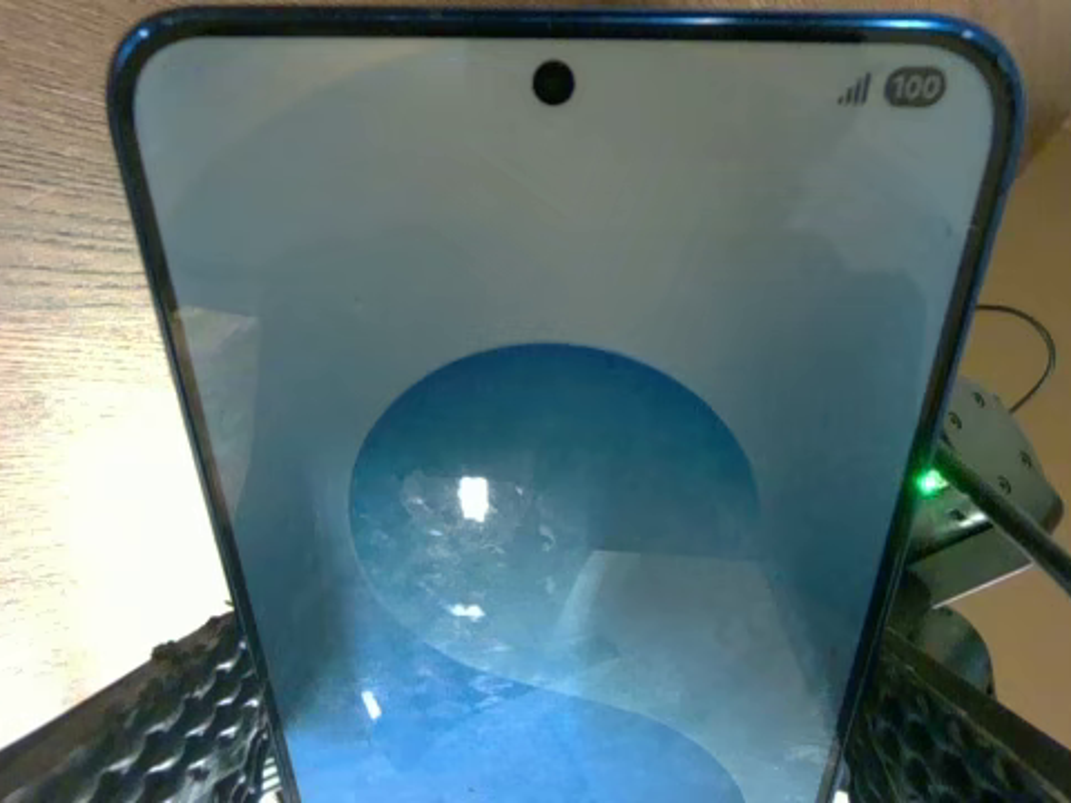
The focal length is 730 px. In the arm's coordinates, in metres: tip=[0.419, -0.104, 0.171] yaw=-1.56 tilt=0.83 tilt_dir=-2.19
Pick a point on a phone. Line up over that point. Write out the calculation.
Phone: pixel (565, 248)
Spot straight below the gripper: (563, 658)
Gap right in the picture: about 0.014 m
Gap up in the picture: about 0.052 m
Picture right, in the arm's axes = (cos(yaw), sin(yaw)) = (cos(-1.56), sin(-1.56)) = (0.011, -1.000)
Picture up, in the arm's axes = (-sin(yaw), cos(yaw)) = (1.000, 0.011)
Move = gap right * picture right + gap up * picture up = 0.014 * (0.011, -1.000) + 0.052 * (1.000, 0.011) = (0.052, -0.013) m
Target = tip + move = (0.419, -0.104) + (0.052, -0.013) = (0.471, -0.117) m
Length of the move = sqrt(0.052^2 + (-0.013)^2) = 0.054 m
Lined up to begin with (within 0.02 m)? 0.054 >= 0.02, so no
